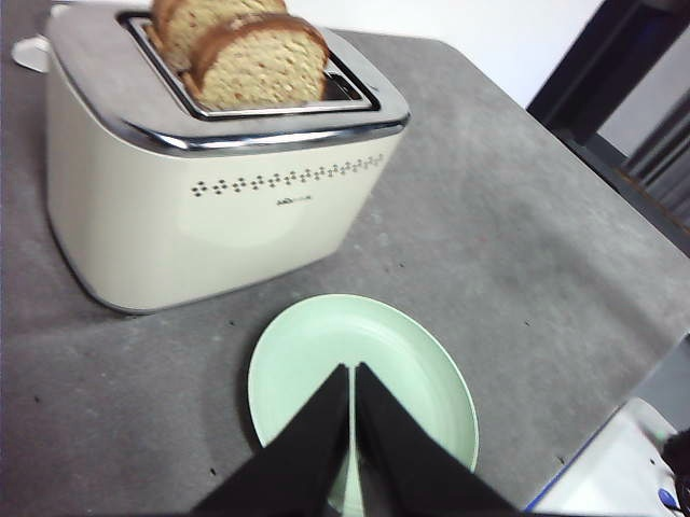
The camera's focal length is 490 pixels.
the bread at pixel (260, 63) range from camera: 31.5 cm.
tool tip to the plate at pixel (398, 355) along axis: 29.3 cm.
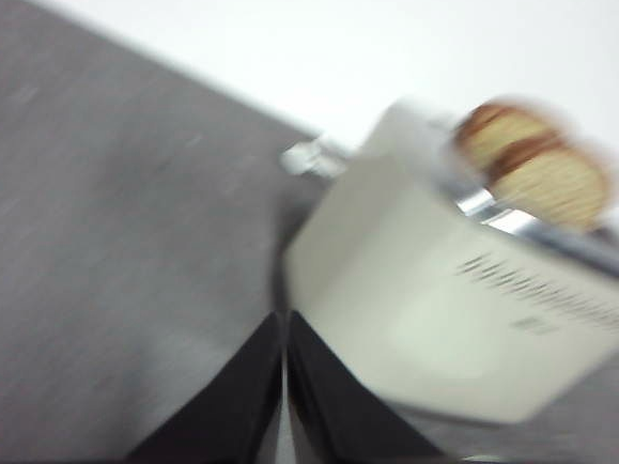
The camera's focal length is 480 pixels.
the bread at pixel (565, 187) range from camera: 33.0 cm.
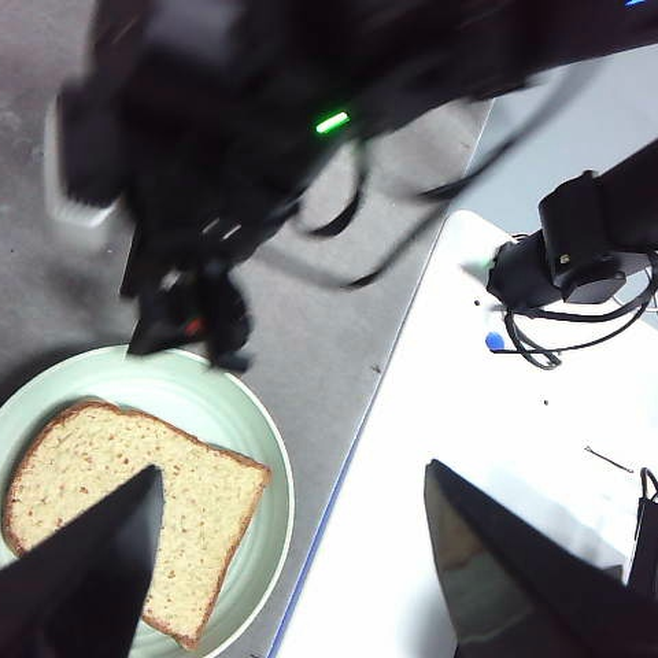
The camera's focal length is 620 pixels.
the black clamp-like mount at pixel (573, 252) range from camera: 44.6 cm.
